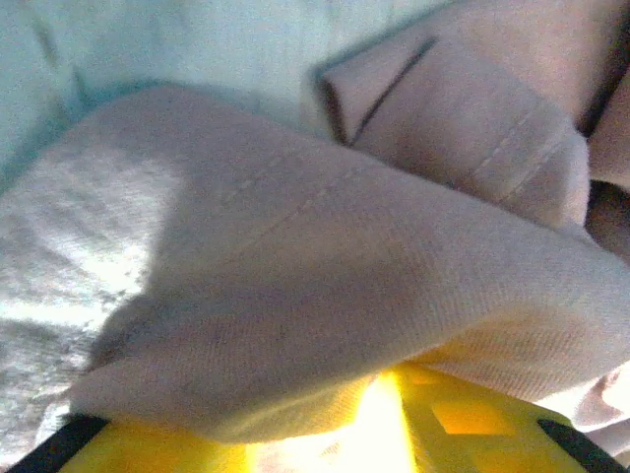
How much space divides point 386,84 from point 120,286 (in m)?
0.059

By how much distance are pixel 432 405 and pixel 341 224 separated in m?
0.036

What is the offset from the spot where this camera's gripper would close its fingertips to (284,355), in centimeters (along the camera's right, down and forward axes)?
(-0.6, -1.4, -2.8)

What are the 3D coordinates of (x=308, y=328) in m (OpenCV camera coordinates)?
(-0.001, 0.016, 0.066)

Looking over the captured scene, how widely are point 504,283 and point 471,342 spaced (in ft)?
0.059

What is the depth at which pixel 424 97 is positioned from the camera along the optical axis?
2.91 inches

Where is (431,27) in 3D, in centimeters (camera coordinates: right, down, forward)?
(2.1, -3.7, 6.8)

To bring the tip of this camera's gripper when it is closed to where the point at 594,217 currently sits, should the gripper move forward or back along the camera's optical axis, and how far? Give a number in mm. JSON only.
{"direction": "forward", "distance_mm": 28}

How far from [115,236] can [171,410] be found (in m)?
0.030

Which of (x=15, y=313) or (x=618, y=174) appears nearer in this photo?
(x=15, y=313)

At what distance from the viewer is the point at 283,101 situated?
0.063 metres

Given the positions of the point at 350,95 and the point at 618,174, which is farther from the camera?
the point at 618,174

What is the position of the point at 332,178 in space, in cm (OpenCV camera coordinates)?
(0.3, -1.0, 6.7)

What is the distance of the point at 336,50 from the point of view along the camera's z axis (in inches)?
2.46

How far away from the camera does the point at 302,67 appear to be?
0.061 m

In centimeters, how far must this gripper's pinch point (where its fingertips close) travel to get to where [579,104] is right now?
9.5

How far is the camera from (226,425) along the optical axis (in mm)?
63

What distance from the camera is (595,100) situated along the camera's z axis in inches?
3.92

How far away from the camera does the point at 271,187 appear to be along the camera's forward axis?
0.066 meters

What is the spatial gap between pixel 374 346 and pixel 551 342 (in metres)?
0.039

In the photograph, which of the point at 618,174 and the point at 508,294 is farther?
the point at 618,174

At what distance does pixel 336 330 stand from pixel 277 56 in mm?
45

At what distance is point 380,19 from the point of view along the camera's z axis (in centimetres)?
6.4

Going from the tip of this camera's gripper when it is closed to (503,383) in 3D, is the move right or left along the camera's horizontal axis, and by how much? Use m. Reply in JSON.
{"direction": "right", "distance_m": 0.039}

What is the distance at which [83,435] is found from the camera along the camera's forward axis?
0.189 feet
